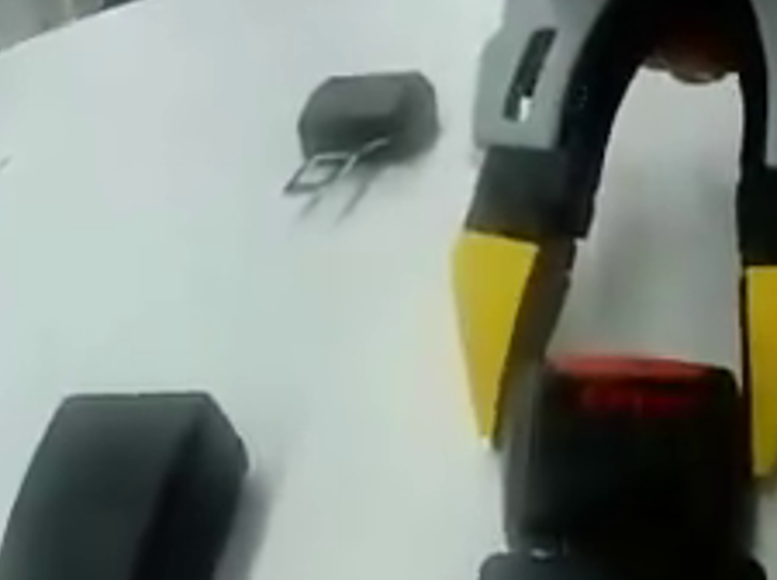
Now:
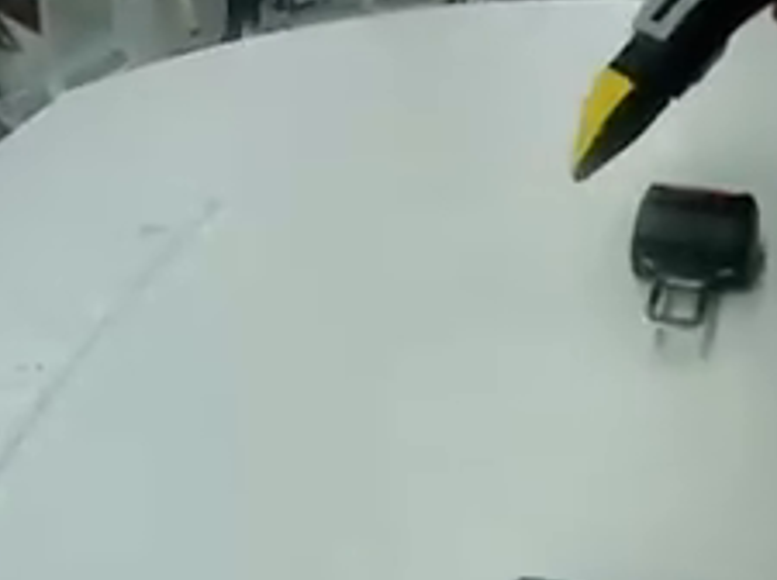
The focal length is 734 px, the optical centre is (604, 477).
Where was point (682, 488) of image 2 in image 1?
[284, 325]
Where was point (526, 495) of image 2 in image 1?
[153, 347]
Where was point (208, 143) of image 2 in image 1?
[16, 111]
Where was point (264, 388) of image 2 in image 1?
out of view
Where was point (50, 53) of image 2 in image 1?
out of view
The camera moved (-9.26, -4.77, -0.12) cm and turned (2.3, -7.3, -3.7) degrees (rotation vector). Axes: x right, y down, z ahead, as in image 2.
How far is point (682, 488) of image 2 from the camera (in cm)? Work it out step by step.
Match in image 1: (284, 325)
Lens distortion: too large to triangulate
Depth ≈ 22.3 cm
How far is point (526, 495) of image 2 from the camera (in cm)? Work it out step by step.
Match in image 1: (153, 347)
Lens distortion: too large to triangulate
Depth ≈ 22.3 cm
